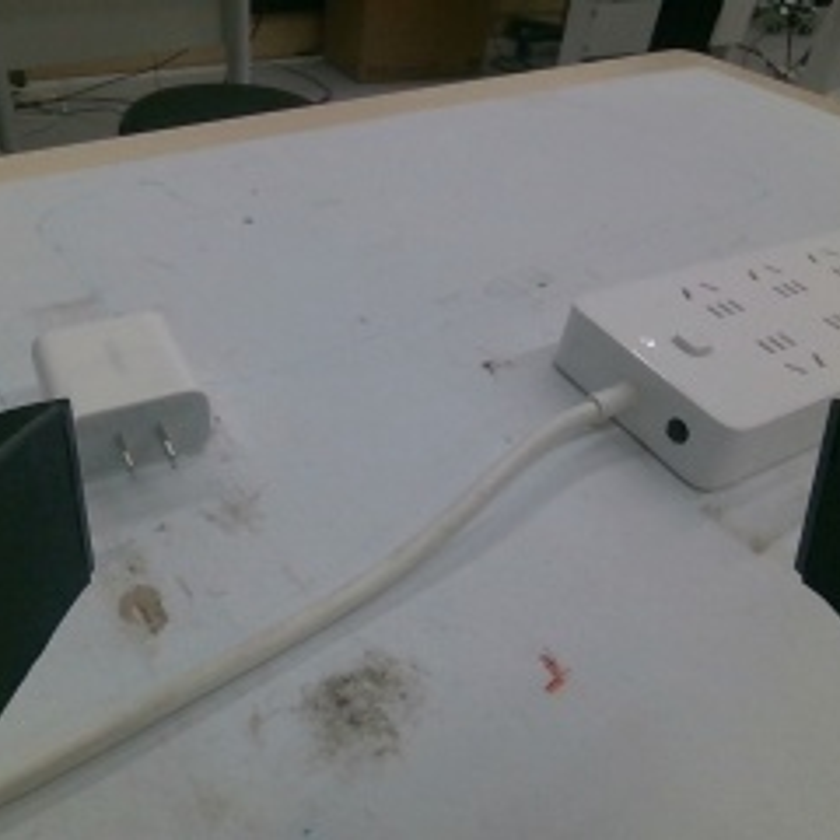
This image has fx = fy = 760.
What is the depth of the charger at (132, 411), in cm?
26.2
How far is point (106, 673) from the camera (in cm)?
19.4
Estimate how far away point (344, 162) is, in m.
0.451
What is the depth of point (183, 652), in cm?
20.1
